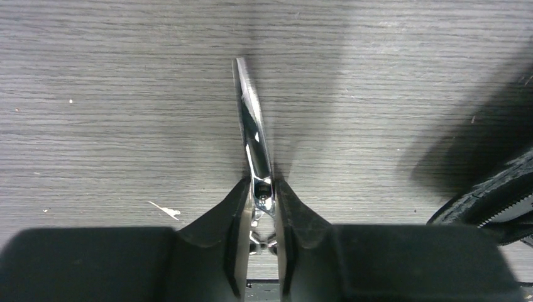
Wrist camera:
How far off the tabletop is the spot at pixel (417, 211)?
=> Approximately 0.0 centimeters
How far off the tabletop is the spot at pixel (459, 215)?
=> Approximately 2.8 centimeters
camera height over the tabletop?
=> Approximately 9.8 centimeters
